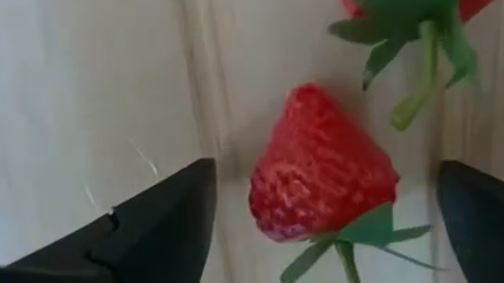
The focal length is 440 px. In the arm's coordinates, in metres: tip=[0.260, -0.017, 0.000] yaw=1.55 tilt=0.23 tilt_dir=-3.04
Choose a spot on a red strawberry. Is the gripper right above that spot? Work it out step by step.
Red strawberry: pixel (318, 179)
Going straight down, the gripper lands at: (329, 178)
Gap right in the image ~ -0.003 m
Gap up in the image ~ 0.007 m
Image right, in the arm's axes = (cos(yaw), sin(yaw)) = (cos(1.55), sin(1.55)) = (0.021, 1.000)
Image up, in the arm's axes = (-sin(yaw), cos(yaw)) = (-1.000, 0.021)
Move = gap right * image right + gap up * image up = -0.003 * (0.021, 1.000) + 0.007 * (-1.000, 0.021) = (-0.007, -0.003) m
New position = tip + move = (0.260, -0.017) + (-0.007, -0.003) = (0.253, -0.020) m
Distance to move = sqrt((-0.007)**2 + (-0.003)**2) = 0.008 m
Lined up (within 0.02 m)? 0.008 < 0.02, so yes
